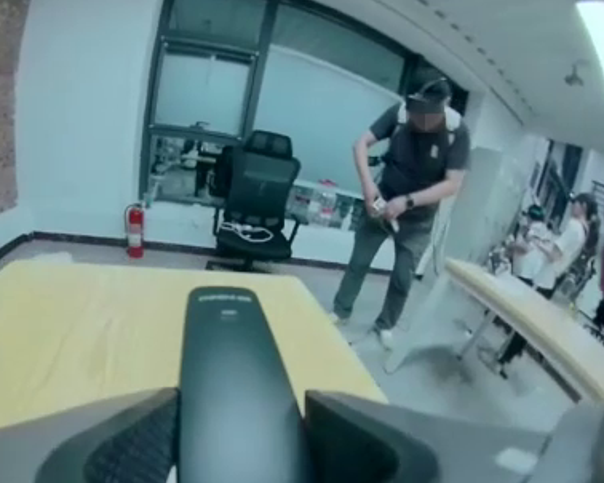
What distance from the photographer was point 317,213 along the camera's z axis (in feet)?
8.47

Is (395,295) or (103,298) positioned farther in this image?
(395,295)

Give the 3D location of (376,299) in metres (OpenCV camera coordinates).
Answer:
(0.728, 0.544, 2.312)

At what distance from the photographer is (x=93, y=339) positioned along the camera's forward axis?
202mm

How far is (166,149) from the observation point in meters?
2.02

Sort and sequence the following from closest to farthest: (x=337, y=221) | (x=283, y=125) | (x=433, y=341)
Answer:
(x=433, y=341)
(x=283, y=125)
(x=337, y=221)

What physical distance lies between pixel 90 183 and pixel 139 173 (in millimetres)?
473

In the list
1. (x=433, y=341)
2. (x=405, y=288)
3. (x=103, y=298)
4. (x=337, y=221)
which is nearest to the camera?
(x=103, y=298)

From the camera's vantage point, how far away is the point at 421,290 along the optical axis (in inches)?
114.08

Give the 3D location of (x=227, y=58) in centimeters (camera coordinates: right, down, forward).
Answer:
(-57.2, -170.3, 189.3)

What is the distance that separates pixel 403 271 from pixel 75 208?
8.647ft

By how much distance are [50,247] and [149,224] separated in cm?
98.9

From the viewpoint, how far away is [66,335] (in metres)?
0.19

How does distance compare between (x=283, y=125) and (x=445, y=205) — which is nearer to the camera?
(x=283, y=125)

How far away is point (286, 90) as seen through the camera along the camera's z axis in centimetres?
217.2

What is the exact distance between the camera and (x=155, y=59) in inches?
62.79

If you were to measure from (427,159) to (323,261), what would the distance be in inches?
64.68

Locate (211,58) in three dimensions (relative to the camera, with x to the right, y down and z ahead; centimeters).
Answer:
(-70.6, -169.8, 184.1)

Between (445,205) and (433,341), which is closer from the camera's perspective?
(433,341)

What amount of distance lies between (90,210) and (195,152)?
1.13 meters

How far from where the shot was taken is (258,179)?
180.4cm

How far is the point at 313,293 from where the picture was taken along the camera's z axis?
2.12 metres

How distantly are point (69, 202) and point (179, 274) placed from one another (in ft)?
6.81
